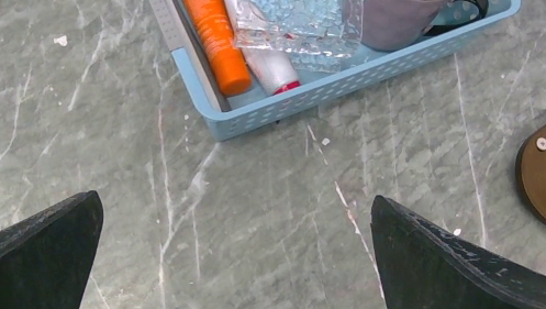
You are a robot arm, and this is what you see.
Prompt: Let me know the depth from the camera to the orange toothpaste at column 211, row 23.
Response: About 16.7 in.

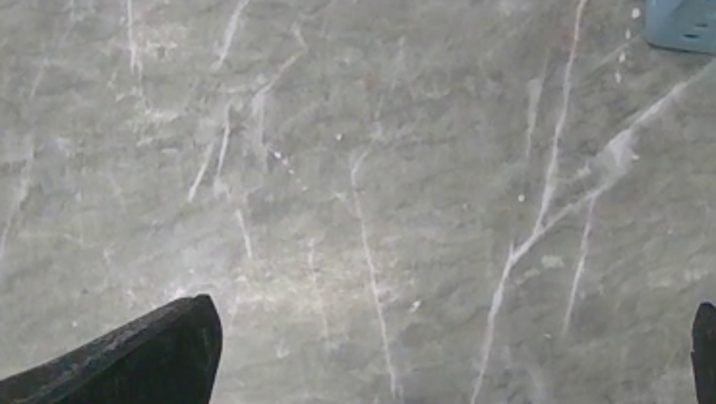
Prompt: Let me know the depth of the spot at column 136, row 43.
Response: About 14.3 in.

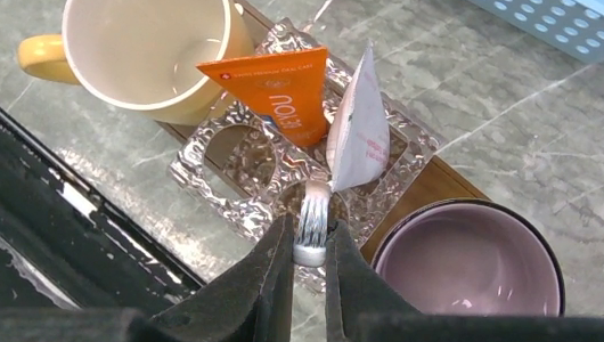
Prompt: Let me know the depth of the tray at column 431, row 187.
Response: About 12.1 in.

